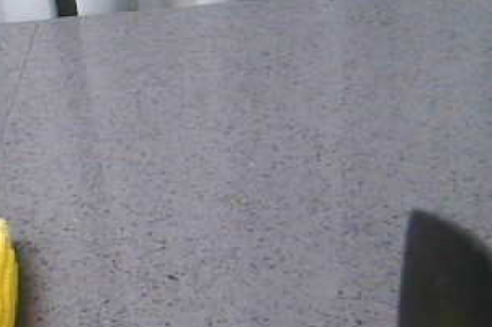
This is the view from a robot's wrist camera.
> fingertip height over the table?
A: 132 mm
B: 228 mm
B
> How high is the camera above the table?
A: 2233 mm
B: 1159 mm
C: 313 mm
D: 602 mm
C
